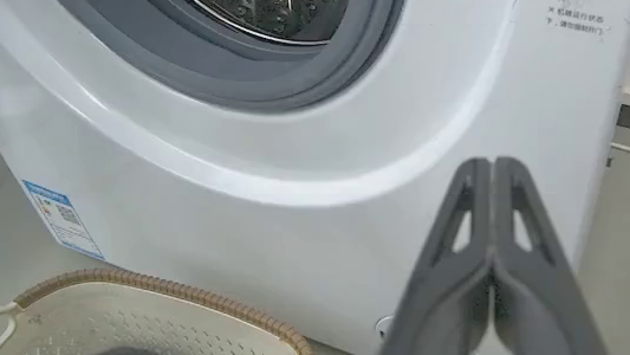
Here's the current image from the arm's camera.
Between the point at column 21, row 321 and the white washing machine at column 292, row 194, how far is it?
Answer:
0.276 m.
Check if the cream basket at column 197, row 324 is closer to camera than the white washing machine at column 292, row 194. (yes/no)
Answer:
No.
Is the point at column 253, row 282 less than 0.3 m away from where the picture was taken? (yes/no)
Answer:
No.
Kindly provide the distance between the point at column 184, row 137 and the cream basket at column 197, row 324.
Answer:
0.172 m.
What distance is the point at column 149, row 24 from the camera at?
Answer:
0.528 m.
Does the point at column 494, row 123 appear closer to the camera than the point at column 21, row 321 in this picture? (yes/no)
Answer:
Yes.
